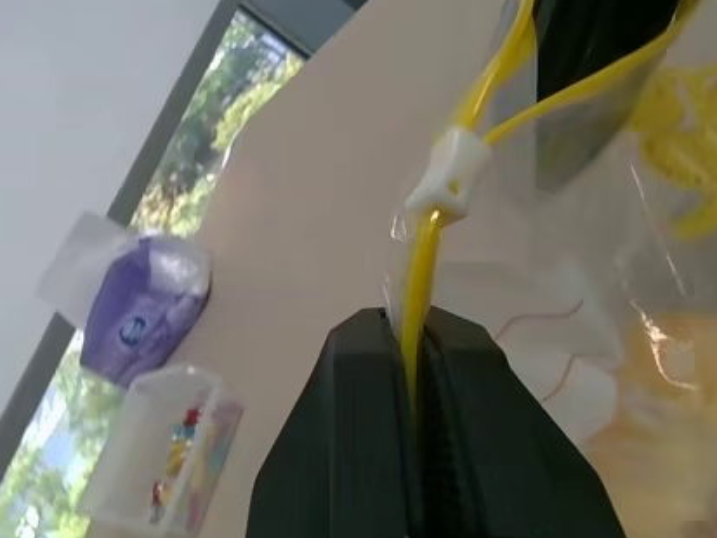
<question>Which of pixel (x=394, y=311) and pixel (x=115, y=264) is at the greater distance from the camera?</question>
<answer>pixel (x=115, y=264)</answer>
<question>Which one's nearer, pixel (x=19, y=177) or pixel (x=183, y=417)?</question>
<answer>pixel (x=183, y=417)</answer>
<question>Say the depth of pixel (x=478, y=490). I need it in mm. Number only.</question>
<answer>63</answer>
